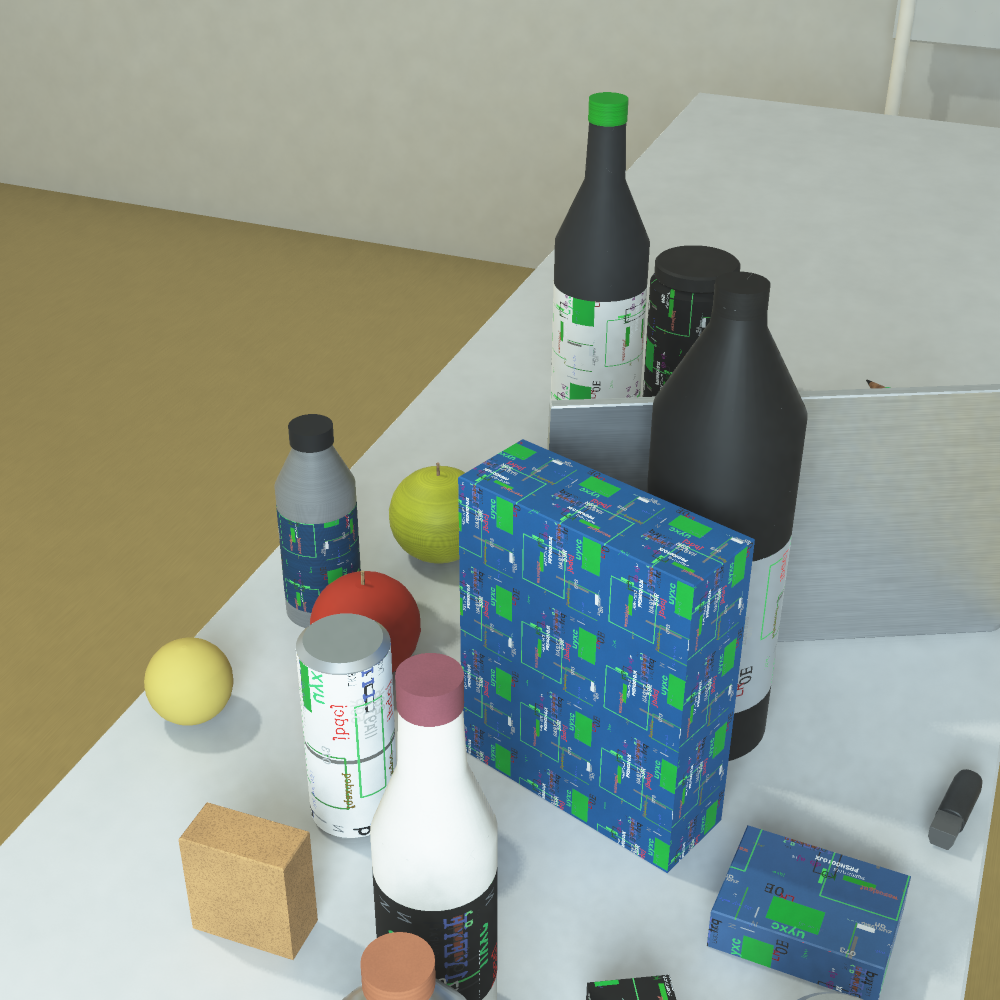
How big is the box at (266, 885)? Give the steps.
Physical size ≈ 7.6 cm
Edges: (182, 861), (315, 900)
Apparent size = √((315 - 182)² + (900 - 861)²) = 139 px
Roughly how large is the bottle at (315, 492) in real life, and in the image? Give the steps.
Physical size ≈ 12.4 cm
Edges: (308, 414), (324, 588)
Apparent size = √((324 - 308)² + (588 - 414)²) = 175 px
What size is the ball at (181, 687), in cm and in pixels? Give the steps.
Physical size ≈ 5.5 cm
Edges: (157, 712), (219, 650)
Apparent size = √((219 - 157)² + (712 - 650)²) = 88 px
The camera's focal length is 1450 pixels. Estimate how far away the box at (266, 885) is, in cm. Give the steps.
Distance from the camera = focal length · physical size / apparent size = 1450 · 7.6 / 139 = 79.3 cm
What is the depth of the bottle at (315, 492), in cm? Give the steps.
Distance from the camera = focal length · physical size / apparent size = 1450 · 12.4 / 175 = 102.7 cm
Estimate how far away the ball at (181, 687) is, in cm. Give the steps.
Distance from the camera = focal length · physical size / apparent size = 1450 · 5.5 / 88 = 90.6 cm
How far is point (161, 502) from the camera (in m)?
2.639
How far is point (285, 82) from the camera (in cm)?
352.5
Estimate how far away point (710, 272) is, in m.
1.215
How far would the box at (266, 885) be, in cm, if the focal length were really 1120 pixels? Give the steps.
Distance from the camera = focal length · physical size / apparent size = 1120 · 7.6 / 139 = 61.2 cm
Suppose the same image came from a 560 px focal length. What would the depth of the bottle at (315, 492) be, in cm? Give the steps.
Distance from the camera = focal length · physical size / apparent size = 560 · 12.4 / 175 = 39.7 cm
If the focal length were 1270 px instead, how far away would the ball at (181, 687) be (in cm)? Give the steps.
Distance from the camera = focal length · physical size / apparent size = 1270 · 5.5 / 88 = 79.4 cm
